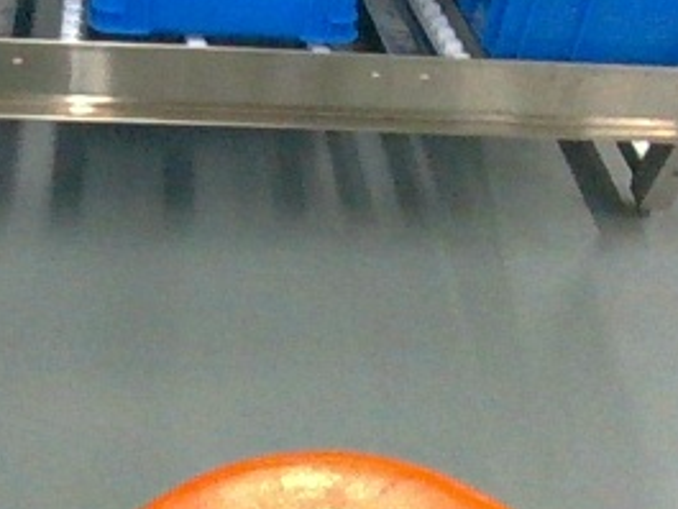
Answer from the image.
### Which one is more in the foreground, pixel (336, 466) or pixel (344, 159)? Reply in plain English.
The nearer one is pixel (336, 466).

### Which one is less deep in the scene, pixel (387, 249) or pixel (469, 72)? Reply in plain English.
Pixel (469, 72) is the nearer one.

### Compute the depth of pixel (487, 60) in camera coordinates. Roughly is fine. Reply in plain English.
Pixel (487, 60) sits about 4 feet away.

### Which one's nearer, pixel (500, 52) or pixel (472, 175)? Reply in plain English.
Pixel (500, 52), it seems.

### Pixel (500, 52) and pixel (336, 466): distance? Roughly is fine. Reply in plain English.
Somewhere around 4 feet.

